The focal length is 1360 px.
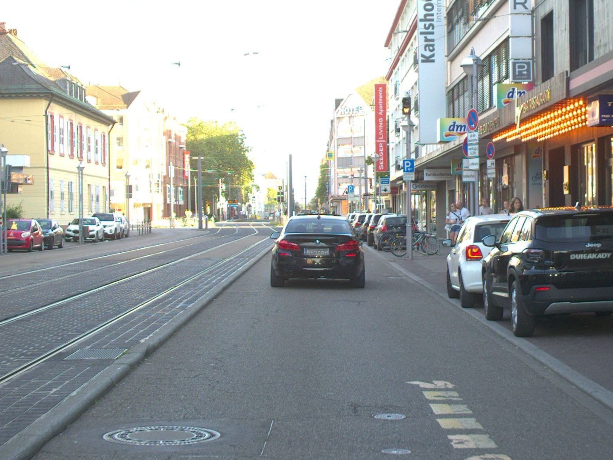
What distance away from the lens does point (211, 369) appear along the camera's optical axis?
43.0 feet

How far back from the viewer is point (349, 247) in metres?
26.0

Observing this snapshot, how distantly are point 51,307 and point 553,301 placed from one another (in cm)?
848

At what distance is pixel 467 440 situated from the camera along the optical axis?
361 inches

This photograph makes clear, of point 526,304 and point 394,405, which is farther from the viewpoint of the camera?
point 526,304

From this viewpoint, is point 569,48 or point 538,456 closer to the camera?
point 538,456

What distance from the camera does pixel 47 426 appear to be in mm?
9149

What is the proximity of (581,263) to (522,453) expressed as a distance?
6.90 meters

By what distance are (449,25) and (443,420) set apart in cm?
5474

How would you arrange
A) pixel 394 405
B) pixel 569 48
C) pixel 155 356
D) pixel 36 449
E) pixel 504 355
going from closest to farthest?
pixel 36 449 < pixel 394 405 < pixel 155 356 < pixel 504 355 < pixel 569 48

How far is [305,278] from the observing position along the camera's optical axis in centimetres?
2679

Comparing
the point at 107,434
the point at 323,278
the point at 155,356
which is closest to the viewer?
the point at 107,434

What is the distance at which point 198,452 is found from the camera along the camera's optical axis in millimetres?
8672

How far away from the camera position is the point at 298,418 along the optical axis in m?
10.0

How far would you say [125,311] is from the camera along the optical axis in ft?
65.4

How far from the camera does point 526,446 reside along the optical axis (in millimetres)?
8931

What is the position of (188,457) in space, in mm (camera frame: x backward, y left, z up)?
(-8531, 739, -1417)

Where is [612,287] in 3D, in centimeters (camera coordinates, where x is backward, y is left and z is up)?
(-1566, -353, -66)

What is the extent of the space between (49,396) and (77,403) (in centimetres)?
58

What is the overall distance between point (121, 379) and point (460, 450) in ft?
13.1

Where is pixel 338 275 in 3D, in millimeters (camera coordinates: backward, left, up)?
(-25950, -603, -869)

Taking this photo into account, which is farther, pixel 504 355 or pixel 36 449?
pixel 504 355

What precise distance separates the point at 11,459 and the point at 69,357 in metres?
5.80
